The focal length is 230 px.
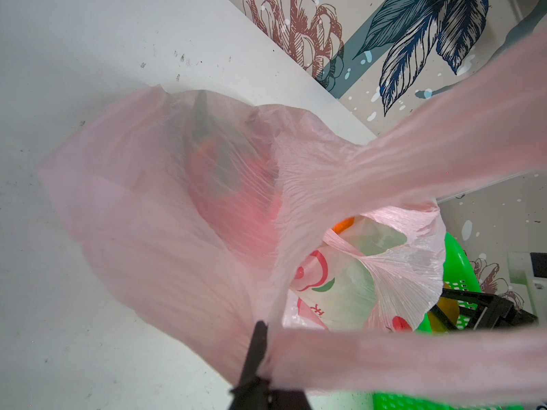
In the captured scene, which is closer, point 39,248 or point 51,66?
point 39,248

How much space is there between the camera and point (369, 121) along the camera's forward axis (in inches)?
26.06

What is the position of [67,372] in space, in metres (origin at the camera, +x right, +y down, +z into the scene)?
(-0.135, 0.103, 0.149)

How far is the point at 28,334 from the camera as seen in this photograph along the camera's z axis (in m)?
0.14

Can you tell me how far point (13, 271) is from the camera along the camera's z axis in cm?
14.8

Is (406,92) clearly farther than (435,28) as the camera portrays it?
Yes

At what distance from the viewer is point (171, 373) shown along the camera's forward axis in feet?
0.61

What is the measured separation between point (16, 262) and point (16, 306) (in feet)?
0.09

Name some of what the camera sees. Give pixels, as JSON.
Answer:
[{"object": "orange ball", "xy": [345, 224]}, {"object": "thin pink handle strip", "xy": [401, 358]}]

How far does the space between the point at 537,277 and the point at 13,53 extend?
1.844 ft

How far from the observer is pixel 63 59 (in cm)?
21.0

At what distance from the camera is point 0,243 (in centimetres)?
14.8

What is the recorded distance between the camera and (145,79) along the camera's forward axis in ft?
0.85

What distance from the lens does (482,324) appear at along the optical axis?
0.26 metres

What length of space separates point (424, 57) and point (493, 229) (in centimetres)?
55.5

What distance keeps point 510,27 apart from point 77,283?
0.79 meters

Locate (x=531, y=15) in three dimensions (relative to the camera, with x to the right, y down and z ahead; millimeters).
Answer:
(496, -342, 452)

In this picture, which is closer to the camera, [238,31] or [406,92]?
[238,31]
